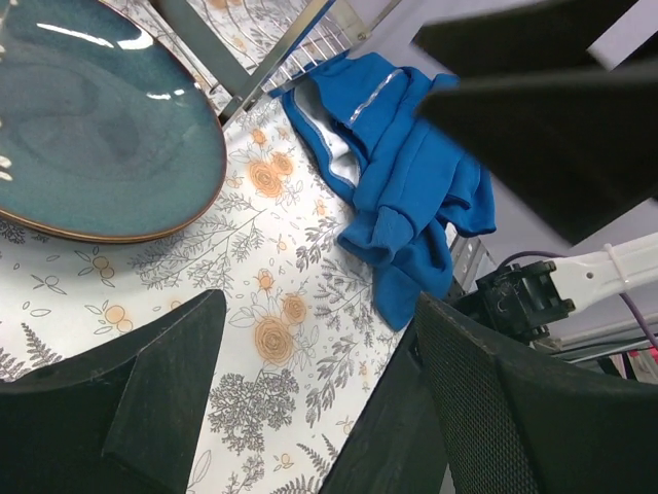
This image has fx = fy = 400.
Looking at this photo, what's the depth of point <107, 62>? [centimeters] Answer in a sentence.
Answer:
Along the camera's viewing axis, point <107, 62> is 31.4 centimetres out.
Looking at this photo, what's the depth of point <607, 118>? [centimeters] Answer in a sentence.
Answer:
Along the camera's viewing axis, point <607, 118> is 13.3 centimetres out.
Looking at this photo, what's the depth of point <292, 328>? [centimeters] Answer in a sentence.
Answer:
Along the camera's viewing axis, point <292, 328> is 36.0 centimetres out.
